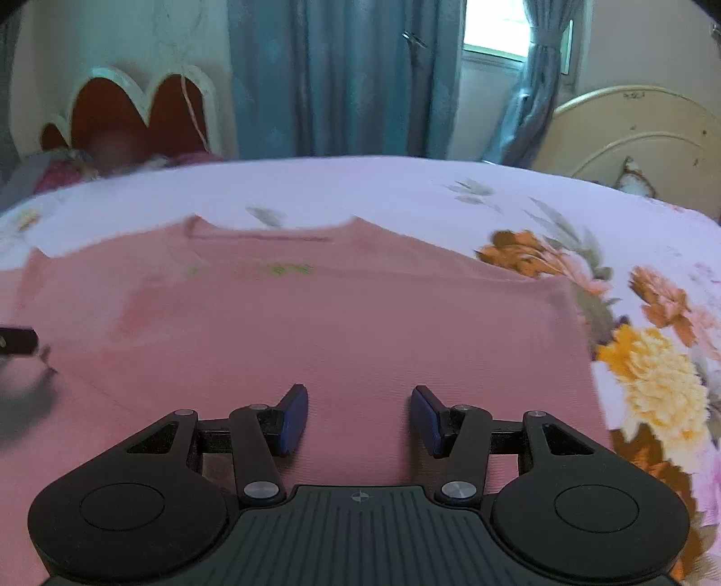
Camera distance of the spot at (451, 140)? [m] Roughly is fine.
Somewhere near 1.12 meters.
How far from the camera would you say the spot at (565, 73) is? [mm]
The camera is 878 millimeters from the spot at (565, 73).
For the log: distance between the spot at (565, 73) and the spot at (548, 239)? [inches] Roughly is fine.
Roughly 48 inches in a straight line.
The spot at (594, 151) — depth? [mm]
Roughly 972 millimeters from the viewpoint.
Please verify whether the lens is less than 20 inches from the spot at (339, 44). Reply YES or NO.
NO
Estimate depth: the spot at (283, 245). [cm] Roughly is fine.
It's about 27 centimeters away.
